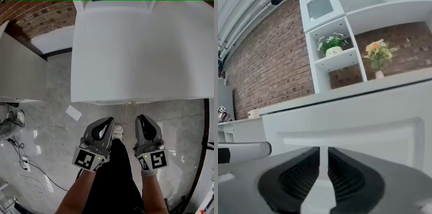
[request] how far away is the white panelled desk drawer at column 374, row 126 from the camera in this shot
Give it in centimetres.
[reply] 13.6 cm
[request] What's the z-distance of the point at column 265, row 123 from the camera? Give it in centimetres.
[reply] 22.8 cm
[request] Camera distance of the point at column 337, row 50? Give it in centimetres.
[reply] 53.7 cm
